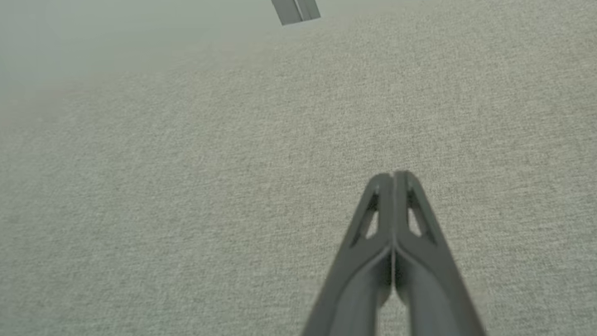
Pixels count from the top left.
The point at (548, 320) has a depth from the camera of 14.6 centimeters.
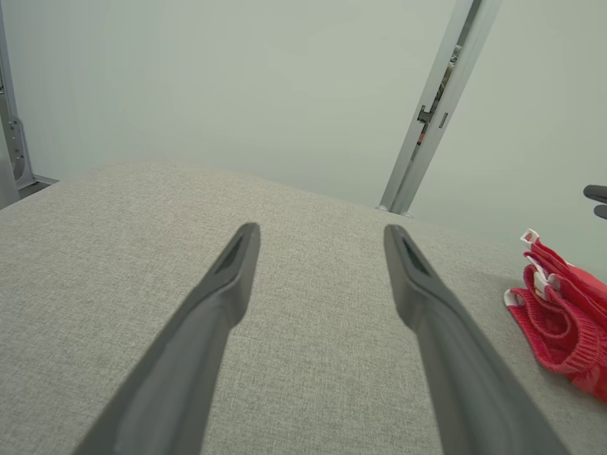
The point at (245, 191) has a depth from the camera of 42.3 centimeters.
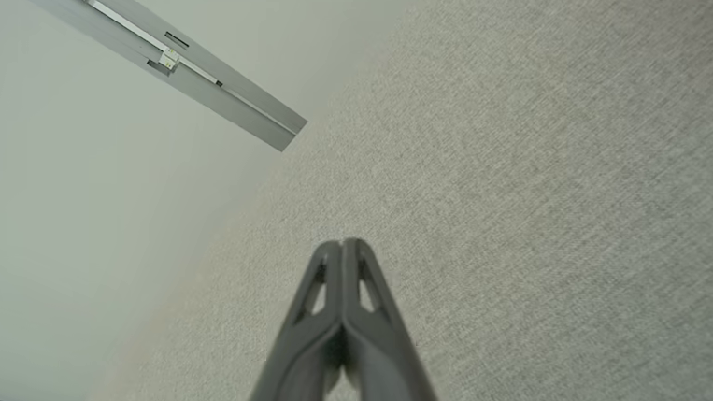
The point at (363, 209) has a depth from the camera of 27.8 centimeters.
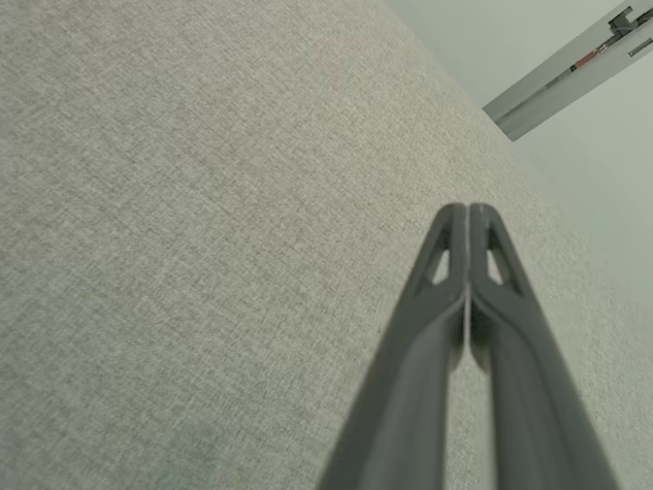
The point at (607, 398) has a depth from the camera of 30.5 centimeters.
